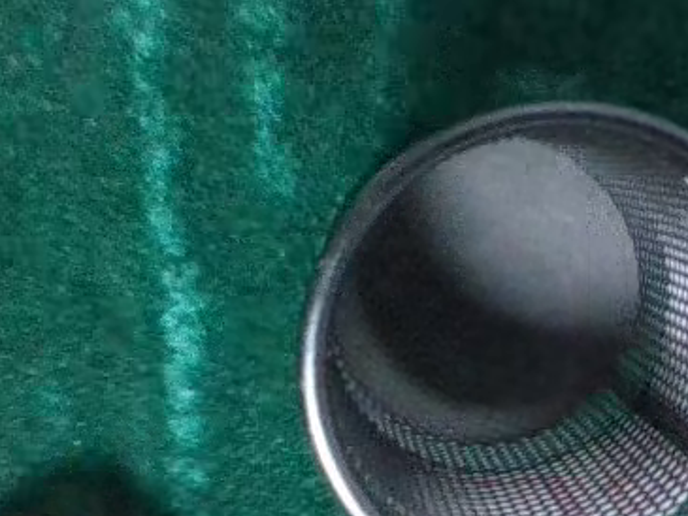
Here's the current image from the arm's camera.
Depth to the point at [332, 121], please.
28.5 cm.
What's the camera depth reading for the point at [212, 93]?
28.3 cm.
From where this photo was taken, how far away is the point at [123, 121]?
28.2 cm.
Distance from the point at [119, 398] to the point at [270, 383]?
3.8 cm.
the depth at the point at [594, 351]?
28.6 cm.
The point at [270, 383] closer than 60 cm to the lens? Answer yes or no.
Yes.
